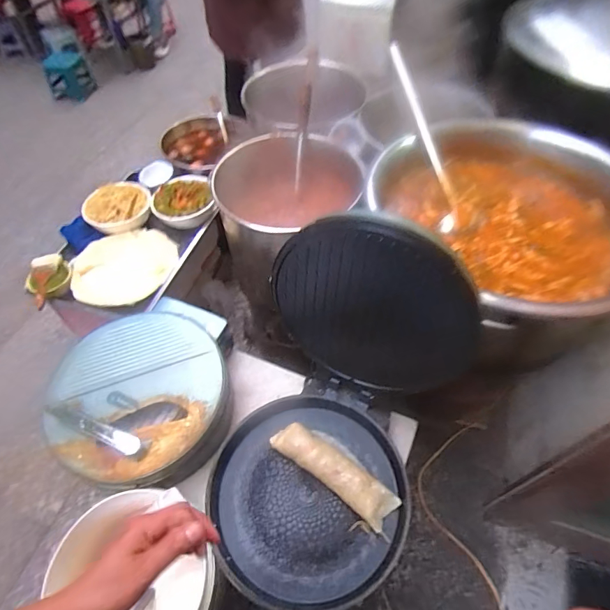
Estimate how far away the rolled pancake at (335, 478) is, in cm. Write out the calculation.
Edges: (284, 429), (389, 515)
Real span ≈ 24.2 cm
Span in the image = √((389 - 284)² + (515 - 429)²) = 136 px
Focal length ≈ 420 px
Distance = focal length · real span / span in the image = 420 · 24.2 / 136 = 74.7 cm
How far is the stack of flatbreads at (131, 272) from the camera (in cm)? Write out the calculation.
Edges: (70, 282), (178, 258)
Real span ≈ 31.0 cm
Span in the image = √((178 - 70)² + (282 - 258)²) = 111 px
Distance = focal length · real span / span in the image = 420 · 31.0 / 111 = 117.3 cm
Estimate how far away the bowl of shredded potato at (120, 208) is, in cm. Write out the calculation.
Edges: (80, 209), (150, 209)
Real span ≈ 21.0 cm
Span in the image = 150 - 80 = 70 px
Distance = focal length · real span / span in the image = 420 · 21.0 / 70 = 126.0 cm
